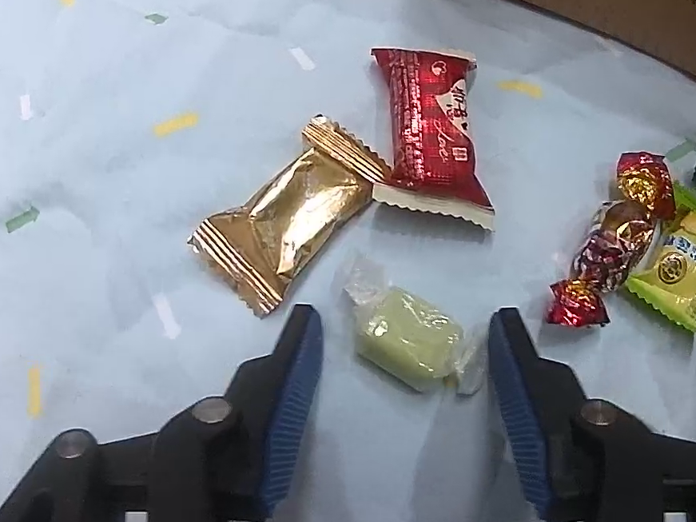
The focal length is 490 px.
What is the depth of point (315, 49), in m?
0.164
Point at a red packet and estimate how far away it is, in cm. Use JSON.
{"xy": [435, 159], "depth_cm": 13.1}
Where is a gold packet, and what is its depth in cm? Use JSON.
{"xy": [261, 242], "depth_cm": 12.2}
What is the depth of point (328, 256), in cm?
13.2
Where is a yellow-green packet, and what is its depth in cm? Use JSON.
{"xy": [679, 281], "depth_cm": 12.4}
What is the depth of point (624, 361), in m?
0.123
